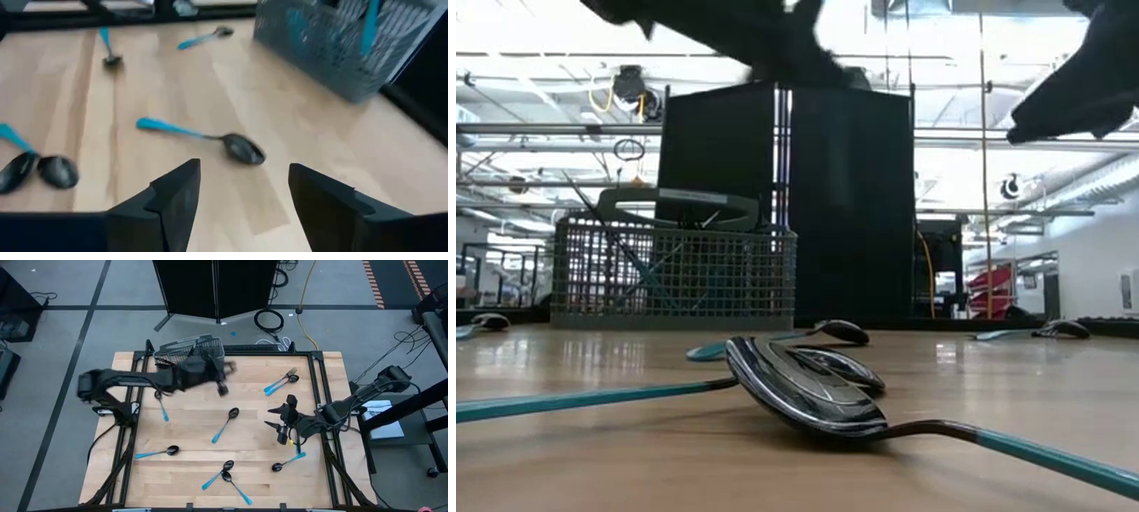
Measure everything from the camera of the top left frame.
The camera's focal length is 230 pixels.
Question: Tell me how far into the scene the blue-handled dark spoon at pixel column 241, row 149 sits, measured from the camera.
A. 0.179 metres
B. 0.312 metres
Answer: B.

